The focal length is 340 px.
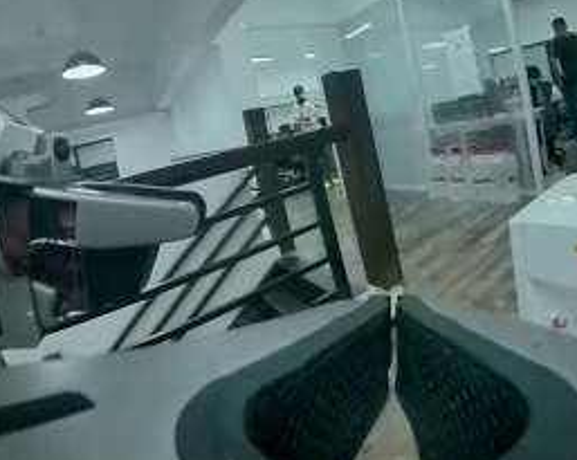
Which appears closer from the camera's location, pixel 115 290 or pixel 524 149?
pixel 115 290

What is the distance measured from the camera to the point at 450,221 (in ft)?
8.702

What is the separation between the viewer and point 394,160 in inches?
158.87

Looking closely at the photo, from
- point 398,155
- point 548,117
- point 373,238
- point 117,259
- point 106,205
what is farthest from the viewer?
point 398,155

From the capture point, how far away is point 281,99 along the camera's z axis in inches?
168.41

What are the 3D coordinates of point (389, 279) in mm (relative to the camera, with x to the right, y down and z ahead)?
(524, 277, 1792)

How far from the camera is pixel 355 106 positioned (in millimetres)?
1514

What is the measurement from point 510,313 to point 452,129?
2330 mm

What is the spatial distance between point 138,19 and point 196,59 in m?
1.531

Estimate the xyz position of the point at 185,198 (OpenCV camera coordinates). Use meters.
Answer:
(-0.070, -0.019, 0.236)

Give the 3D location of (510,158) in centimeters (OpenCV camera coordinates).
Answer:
(188.9, -55.2, 244.6)

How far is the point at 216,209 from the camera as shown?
9.353ft

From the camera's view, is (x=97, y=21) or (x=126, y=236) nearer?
(x=126, y=236)

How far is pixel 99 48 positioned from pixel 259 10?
9.166 ft

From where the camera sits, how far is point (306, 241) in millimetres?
3318

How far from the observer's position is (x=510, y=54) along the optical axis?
222.7 cm

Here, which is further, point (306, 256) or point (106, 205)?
point (306, 256)

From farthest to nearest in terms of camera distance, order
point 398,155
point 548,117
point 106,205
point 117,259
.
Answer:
point 398,155 > point 548,117 > point 117,259 > point 106,205

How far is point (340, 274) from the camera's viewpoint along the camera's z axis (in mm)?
1633

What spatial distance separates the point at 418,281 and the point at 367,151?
904 mm

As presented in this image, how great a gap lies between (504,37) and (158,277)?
3536 millimetres

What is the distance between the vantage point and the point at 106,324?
8.842 feet

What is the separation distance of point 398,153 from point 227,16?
2493 millimetres
